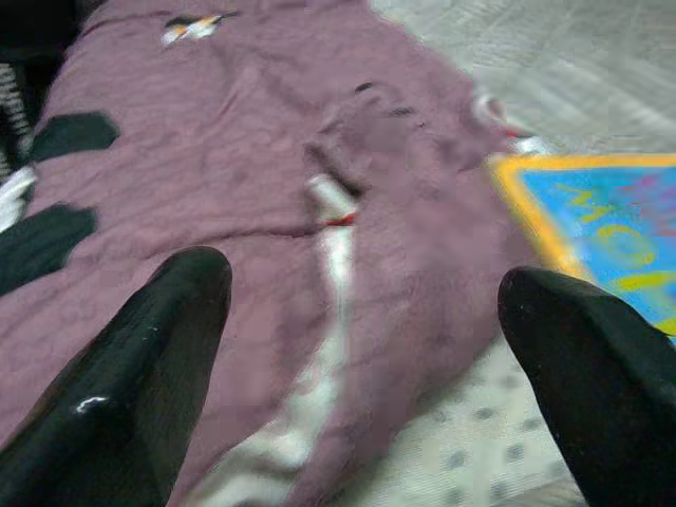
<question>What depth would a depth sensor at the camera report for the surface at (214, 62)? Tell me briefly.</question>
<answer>The camera is 19.3 inches from the surface at (214, 62).</answer>
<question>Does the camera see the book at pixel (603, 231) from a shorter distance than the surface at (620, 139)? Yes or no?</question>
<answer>yes</answer>
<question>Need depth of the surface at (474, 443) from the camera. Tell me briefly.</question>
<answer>I'd estimate 7.5 inches.</answer>
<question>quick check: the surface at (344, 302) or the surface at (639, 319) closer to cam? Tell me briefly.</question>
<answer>Pretty sure it's the surface at (639, 319).</answer>
